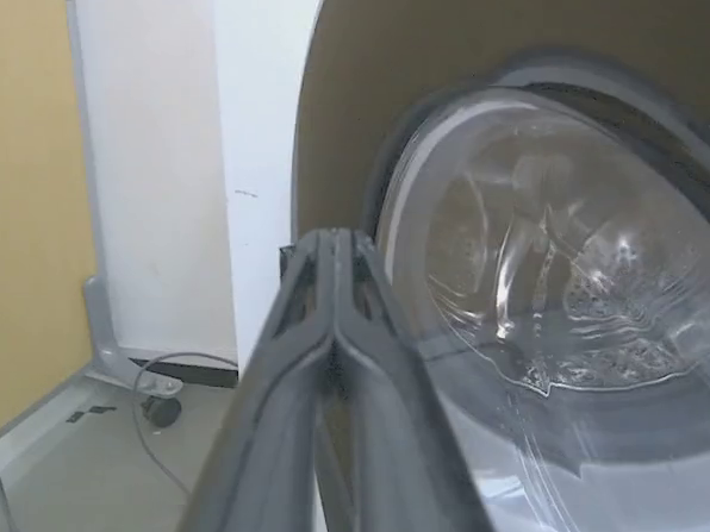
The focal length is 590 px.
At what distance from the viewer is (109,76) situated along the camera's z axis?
1011mm

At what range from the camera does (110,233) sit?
112.1cm

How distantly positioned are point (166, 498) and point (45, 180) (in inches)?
22.05

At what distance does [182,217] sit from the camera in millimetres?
1078

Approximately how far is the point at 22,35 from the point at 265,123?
2.283 ft

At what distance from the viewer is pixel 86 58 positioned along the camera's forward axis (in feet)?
3.30

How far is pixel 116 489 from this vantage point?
0.94 meters

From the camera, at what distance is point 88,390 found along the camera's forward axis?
45.81 inches

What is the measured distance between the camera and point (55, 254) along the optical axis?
39.93 inches

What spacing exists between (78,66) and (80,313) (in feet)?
1.50

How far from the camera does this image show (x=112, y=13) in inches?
38.17

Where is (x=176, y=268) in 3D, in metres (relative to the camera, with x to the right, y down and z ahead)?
(-0.347, 0.005, 1.119)

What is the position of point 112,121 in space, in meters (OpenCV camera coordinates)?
(-0.449, -0.265, 1.039)

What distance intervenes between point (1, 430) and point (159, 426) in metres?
0.25

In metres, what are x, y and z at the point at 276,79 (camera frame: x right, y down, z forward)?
(-0.060, -0.140, 0.425)

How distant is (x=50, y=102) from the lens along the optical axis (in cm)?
95.6
